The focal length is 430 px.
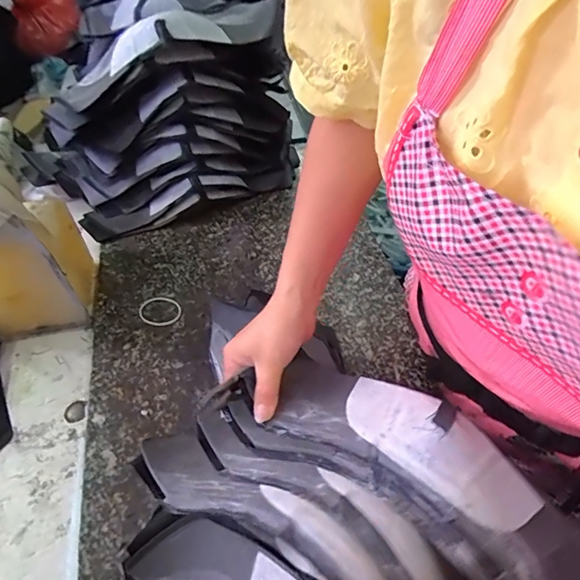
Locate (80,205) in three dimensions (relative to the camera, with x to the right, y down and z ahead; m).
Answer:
(-0.334, -0.136, 0.679)

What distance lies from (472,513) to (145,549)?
9.44 inches

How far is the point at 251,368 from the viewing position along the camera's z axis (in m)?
0.37

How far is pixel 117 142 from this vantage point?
21.58 inches

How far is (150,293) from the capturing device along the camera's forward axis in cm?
54.3

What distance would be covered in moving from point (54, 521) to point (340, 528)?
0.937 ft

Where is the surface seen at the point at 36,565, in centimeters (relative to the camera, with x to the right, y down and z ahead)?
(-22.3, 24.3, 37.8)

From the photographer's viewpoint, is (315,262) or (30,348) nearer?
(315,262)

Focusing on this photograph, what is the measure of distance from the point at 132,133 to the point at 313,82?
0.31 meters

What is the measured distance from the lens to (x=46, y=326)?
527mm

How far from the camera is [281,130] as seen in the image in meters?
0.63

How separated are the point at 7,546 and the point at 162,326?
0.25 metres

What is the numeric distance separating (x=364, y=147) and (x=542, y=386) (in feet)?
0.74

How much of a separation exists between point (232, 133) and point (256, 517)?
0.49m

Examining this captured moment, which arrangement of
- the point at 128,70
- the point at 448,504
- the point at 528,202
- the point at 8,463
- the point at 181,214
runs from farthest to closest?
the point at 181,214 → the point at 128,70 → the point at 8,463 → the point at 448,504 → the point at 528,202

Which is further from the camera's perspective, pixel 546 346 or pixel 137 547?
pixel 137 547

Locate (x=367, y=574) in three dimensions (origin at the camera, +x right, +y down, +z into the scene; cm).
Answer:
(4.7, 17.5, 26.5)

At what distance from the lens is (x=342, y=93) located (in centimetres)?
29.9

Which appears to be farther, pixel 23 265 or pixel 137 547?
pixel 23 265

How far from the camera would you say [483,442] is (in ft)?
1.00

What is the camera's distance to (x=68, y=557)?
0.38 meters

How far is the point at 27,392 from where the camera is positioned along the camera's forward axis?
1.581ft

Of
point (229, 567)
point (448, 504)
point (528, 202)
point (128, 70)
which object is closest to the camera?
point (528, 202)
